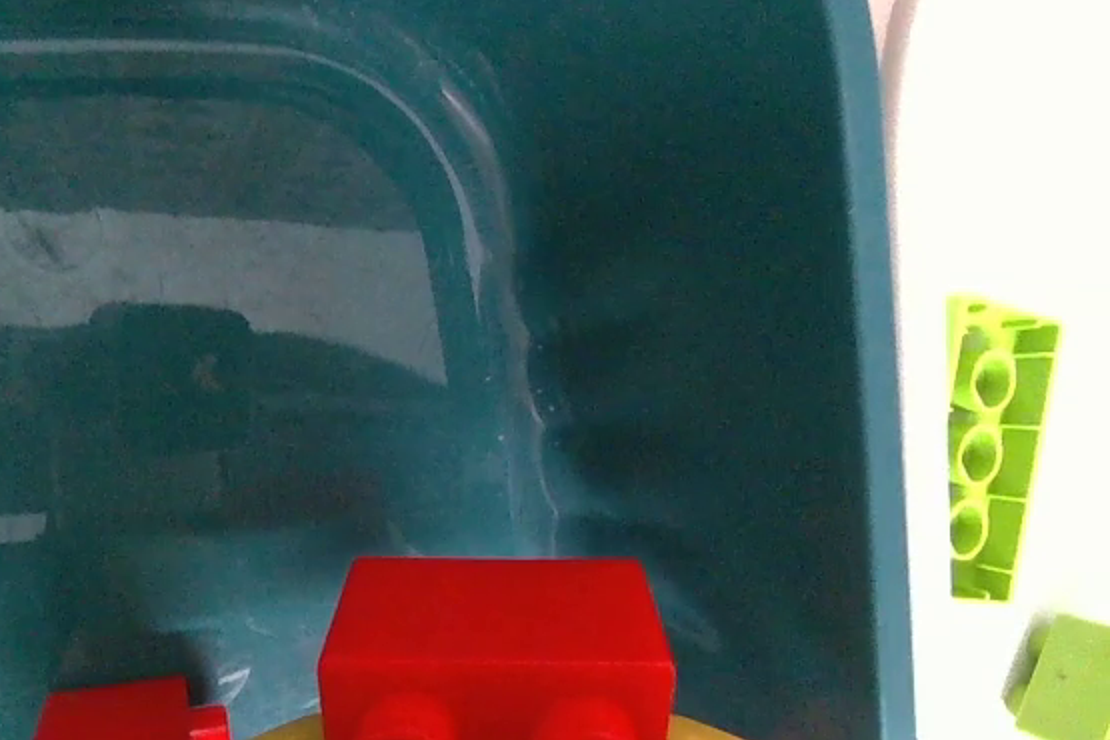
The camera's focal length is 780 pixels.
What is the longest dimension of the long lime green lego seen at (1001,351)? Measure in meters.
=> 0.065 meters.
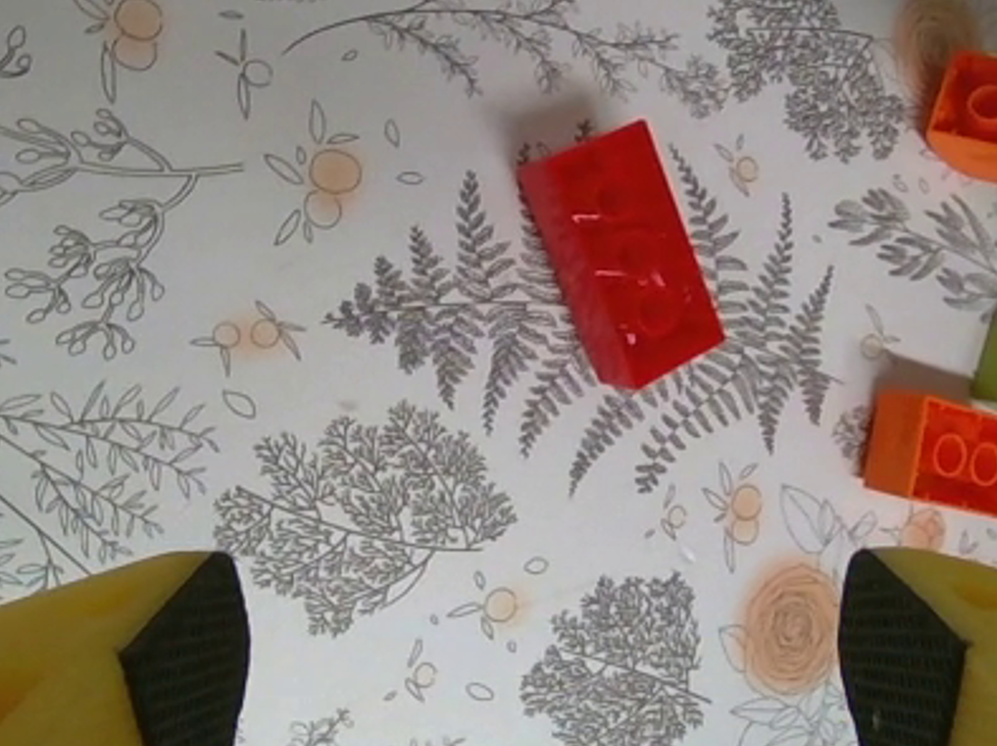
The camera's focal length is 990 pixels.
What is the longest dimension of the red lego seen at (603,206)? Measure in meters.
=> 0.063 meters.
